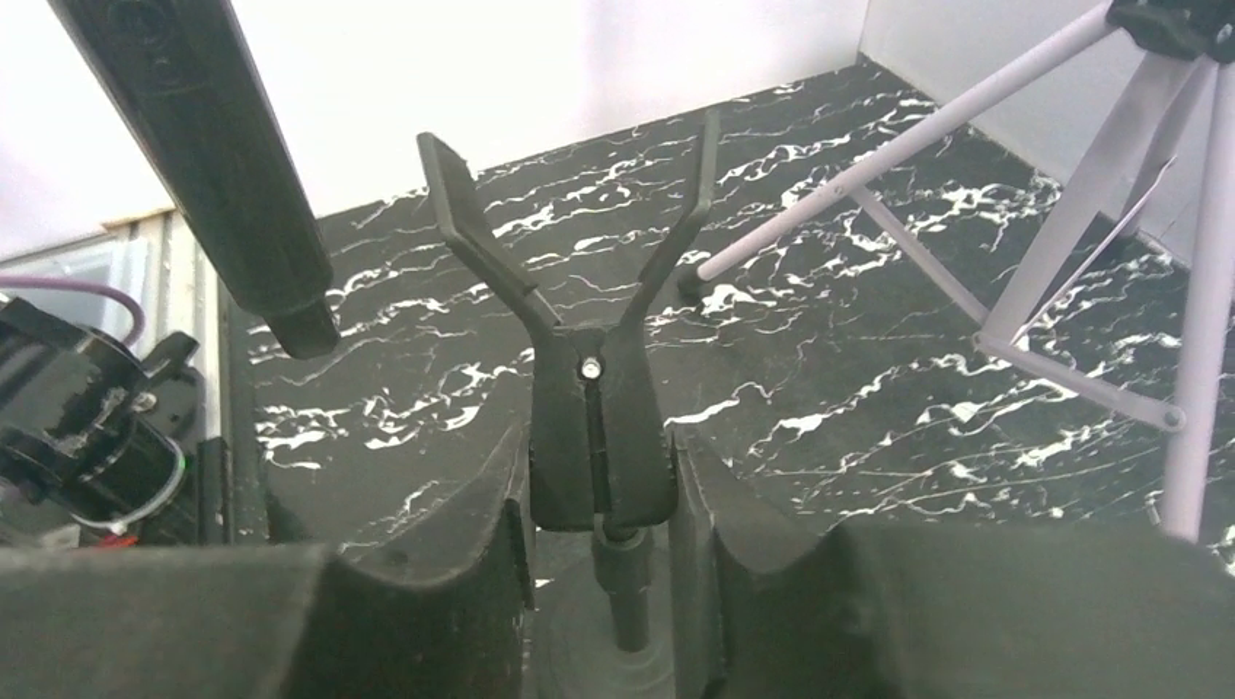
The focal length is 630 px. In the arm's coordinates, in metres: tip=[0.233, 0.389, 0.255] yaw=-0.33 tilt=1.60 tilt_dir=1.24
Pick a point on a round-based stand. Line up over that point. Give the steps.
Round-based stand: at (584, 669)
Going straight down, the gripper lands at: (610, 436)
Offset right in the picture: about -0.021 m
Offset up in the picture: about 0.013 m, ignoring height (the point only appears below the landing spot because of the viewpoint)
Picture right, in the arm's axes = (cos(yaw), sin(yaw)) = (cos(-0.33), sin(-0.33)) = (0.946, -0.324)
Picture up, in the arm's axes = (-sin(yaw), cos(yaw)) = (0.324, 0.946)
Move = offset right * picture right + offset up * picture up = -0.021 * (0.946, -0.324) + 0.013 * (0.324, 0.946) = (-0.016, 0.019) m
New position = tip + move = (0.233, 0.389) + (-0.016, 0.019) = (0.217, 0.408) m
Distance to move = sqrt((-0.016)^2 + 0.019^2) = 0.025 m
Lined up already (within 0.02 m)? 0.025 >= 0.02, so no
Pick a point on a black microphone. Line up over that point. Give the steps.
Black microphone: at (165, 50)
Going straight down, the gripper lands at: (610, 436)
Offset right in the picture: about -0.097 m
Offset up in the picture: about 0.061 m
Picture right, in the arm's axes = (cos(yaw), sin(yaw)) = (cos(-0.33), sin(-0.33)) = (0.946, -0.324)
Picture up, in the arm's axes = (-sin(yaw), cos(yaw)) = (0.324, 0.946)
Move = offset right * picture right + offset up * picture up = -0.097 * (0.946, -0.324) + 0.061 * (0.324, 0.946) = (-0.072, 0.089) m
New position = tip + move = (0.233, 0.389) + (-0.072, 0.089) = (0.161, 0.478) m
Distance to move = sqrt((-0.072)^2 + 0.089^2) = 0.114 m
Lined up already (within 0.02 m)? 0.114 >= 0.02, so no
